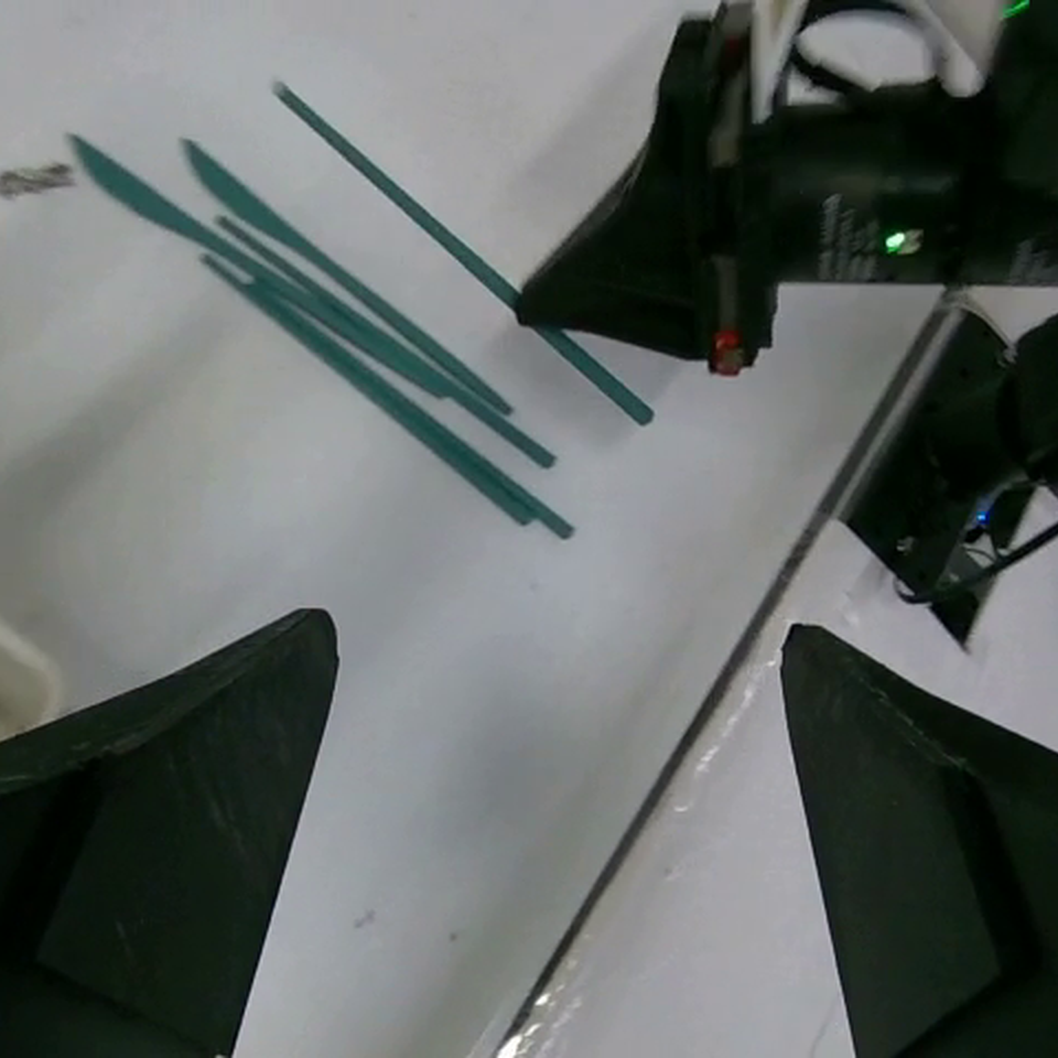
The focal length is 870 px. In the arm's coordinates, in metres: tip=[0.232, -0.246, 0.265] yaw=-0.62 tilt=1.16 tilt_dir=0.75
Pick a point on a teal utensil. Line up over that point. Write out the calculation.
Teal utensil: at (214, 175)
Where the gripper would land: (329, 698)
Error right in the image ≈ -0.071 m
Error up in the image ≈ 0.231 m
Image right, in the arm's axes = (cos(yaw), sin(yaw)) = (cos(-0.62), sin(-0.62)) = (0.814, -0.581)
Image up, in the arm's axes = (-sin(yaw), cos(yaw)) = (0.581, 0.814)
Move = error right × image right + error up × image up = -0.071 × (0.814, -0.581) + 0.231 × (0.581, 0.814) = (0.076, 0.229) m
New position = tip + move = (0.232, -0.246) + (0.076, 0.229) = (0.308, -0.017) m
Distance to move = √(0.076² + 0.229²) = 0.241 m
Lined up already (within 0.02 m)? 0.241 ≥ 0.02, so no
